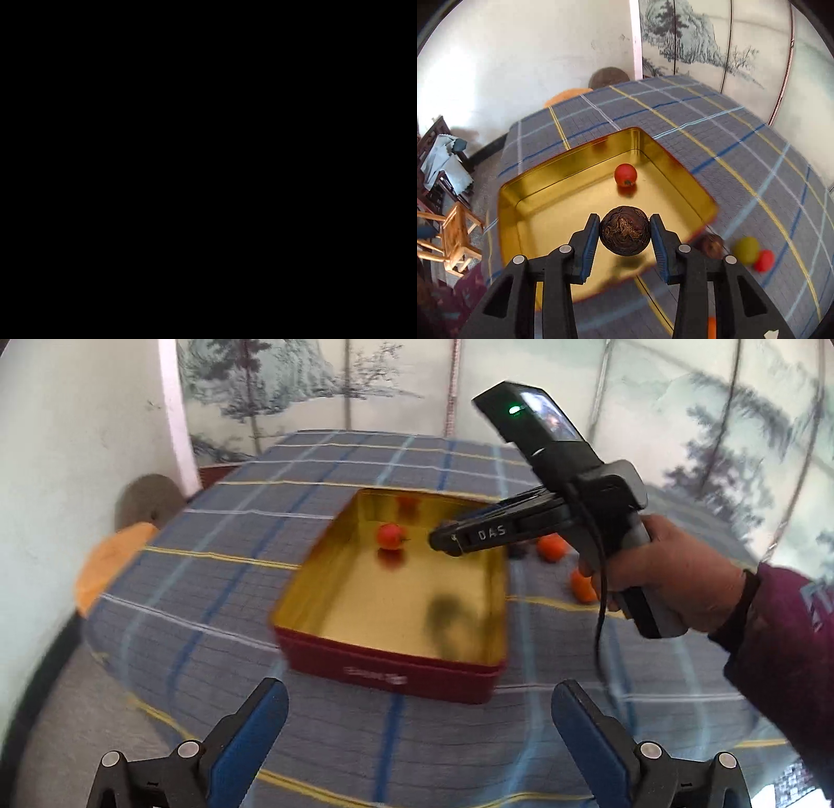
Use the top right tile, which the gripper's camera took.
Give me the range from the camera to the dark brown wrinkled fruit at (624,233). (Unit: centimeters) 10.3 centimeters
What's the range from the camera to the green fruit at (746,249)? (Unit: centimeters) 13.1 centimeters
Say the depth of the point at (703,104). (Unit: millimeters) 394 millimeters
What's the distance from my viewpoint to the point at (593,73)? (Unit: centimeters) 139.5 centimeters
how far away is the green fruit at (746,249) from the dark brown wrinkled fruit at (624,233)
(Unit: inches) 5.9 inches
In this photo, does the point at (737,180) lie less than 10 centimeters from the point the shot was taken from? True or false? false
